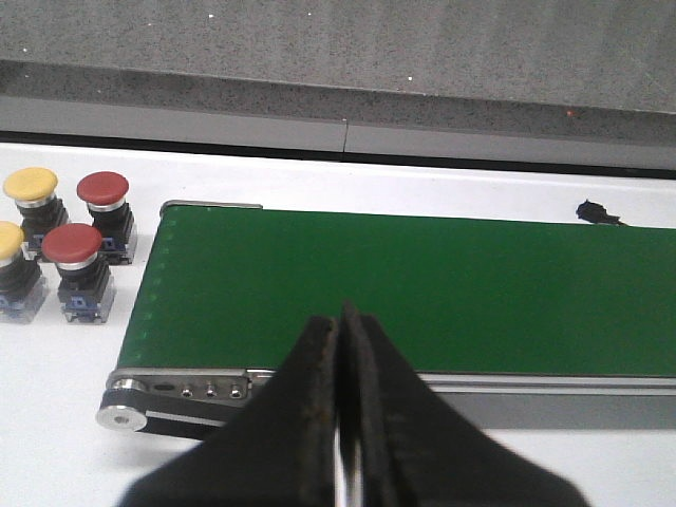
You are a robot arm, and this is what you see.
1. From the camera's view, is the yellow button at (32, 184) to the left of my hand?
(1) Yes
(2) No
(1) Yes
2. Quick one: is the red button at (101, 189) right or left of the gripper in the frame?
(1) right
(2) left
(2) left
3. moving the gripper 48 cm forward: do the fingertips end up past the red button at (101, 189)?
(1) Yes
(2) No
(1) Yes
